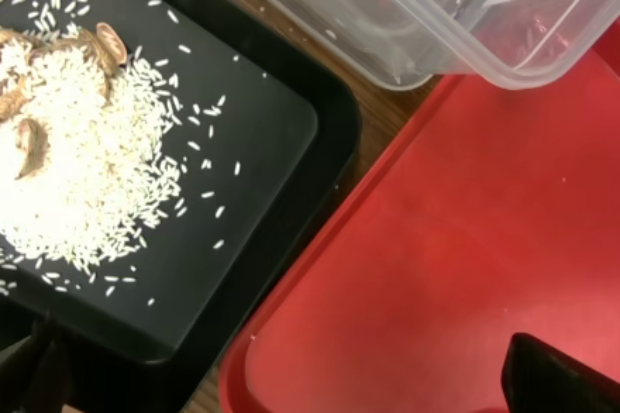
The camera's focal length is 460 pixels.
distance camera to the black tray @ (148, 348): 9.6 inches
the black tray side relative to gripper (left/right): left
